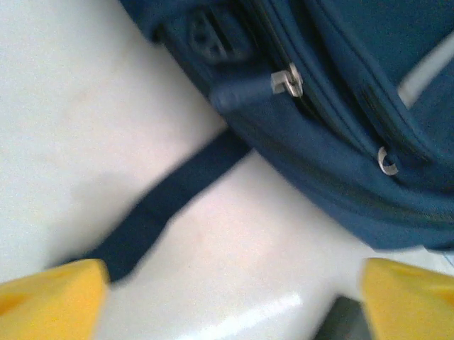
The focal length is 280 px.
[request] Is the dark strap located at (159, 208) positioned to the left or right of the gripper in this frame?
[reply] Measured against the claw, the dark strap located at (159, 208) lies left.
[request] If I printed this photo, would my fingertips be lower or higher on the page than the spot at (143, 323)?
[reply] The fingertips are higher in the photo.
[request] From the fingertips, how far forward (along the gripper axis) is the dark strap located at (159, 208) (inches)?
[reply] The gripper's remaining advance to be level with the dark strap located at (159, 208) is 2.7 inches.
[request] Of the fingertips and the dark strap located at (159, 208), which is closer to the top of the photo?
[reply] The dark strap located at (159, 208) is nearer the top of the photo than the fingertips.
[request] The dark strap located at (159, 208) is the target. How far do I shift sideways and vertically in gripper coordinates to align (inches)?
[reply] The in-plane displacement from the gripper axis to the dark strap located at (159, 208) amounts to 1.7 inches to the left and 0.8 inches down.
